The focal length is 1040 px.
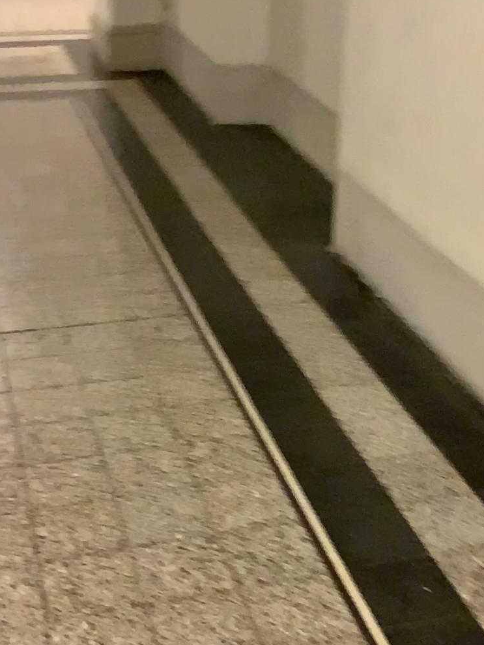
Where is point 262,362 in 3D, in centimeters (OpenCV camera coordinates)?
(6, 12, 309)

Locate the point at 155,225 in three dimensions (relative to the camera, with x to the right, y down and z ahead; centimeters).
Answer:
(-34, -38, 413)

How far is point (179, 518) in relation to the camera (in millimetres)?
2369

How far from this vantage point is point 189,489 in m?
2.48

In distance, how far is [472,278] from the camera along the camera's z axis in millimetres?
2964

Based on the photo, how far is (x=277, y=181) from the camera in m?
4.66

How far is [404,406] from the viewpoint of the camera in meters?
2.84

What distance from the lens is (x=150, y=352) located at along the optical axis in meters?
3.15

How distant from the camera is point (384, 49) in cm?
342

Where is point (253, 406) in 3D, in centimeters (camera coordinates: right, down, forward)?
(3, 23, 285)

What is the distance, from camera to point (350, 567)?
7.25 ft

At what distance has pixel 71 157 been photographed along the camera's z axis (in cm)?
492
